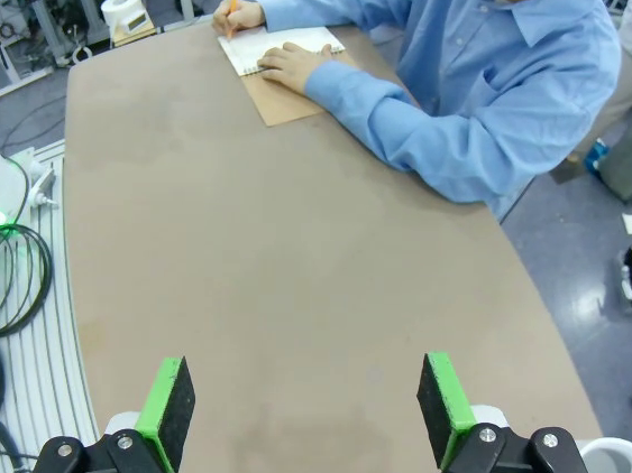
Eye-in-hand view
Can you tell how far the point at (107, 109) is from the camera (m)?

0.634 metres.

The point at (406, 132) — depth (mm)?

545 millimetres.

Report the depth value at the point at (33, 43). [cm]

213.0 centimetres.

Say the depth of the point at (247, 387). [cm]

43.6 centimetres.

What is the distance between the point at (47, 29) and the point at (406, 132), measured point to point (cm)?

227.2 centimetres.

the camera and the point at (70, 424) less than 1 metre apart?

Yes.

